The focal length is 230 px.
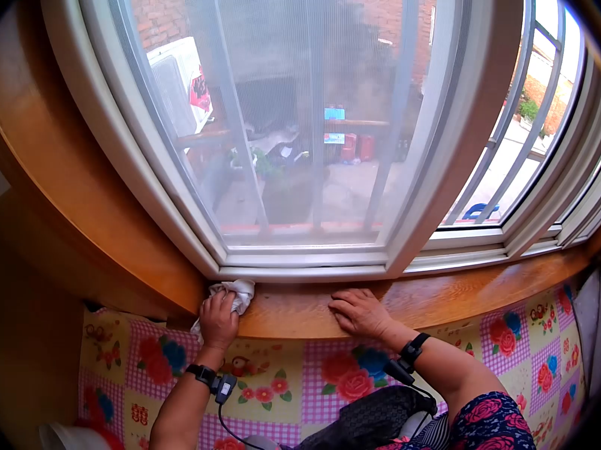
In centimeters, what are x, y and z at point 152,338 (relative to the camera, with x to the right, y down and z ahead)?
(-49.2, 38.8, 59.3)

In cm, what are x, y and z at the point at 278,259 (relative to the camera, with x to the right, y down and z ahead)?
(-4.6, 7.2, 48.2)

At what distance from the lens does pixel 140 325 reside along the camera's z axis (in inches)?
23.29

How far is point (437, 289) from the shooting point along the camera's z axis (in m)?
0.499

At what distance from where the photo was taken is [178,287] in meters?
0.372

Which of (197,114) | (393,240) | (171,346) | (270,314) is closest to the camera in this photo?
(393,240)

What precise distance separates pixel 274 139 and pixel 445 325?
247.9 cm

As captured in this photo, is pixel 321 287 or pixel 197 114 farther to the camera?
pixel 197 114

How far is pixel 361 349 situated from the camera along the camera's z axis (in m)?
0.585

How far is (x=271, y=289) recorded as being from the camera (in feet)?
1.699

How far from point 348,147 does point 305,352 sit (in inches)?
90.13

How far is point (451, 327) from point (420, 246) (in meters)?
0.468

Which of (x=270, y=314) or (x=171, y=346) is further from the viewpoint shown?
(x=171, y=346)

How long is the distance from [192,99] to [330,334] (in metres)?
1.178

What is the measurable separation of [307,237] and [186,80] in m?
0.977

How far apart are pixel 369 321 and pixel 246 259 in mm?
289

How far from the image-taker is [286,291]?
51.3 cm

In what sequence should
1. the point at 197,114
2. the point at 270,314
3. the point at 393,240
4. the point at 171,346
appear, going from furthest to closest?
the point at 197,114
the point at 171,346
the point at 270,314
the point at 393,240

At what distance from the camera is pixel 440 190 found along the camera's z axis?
25.4 cm

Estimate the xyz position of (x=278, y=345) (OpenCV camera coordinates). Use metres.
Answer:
(-0.058, 0.342, 0.592)

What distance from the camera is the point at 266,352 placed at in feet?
1.919

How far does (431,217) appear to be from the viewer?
0.304m
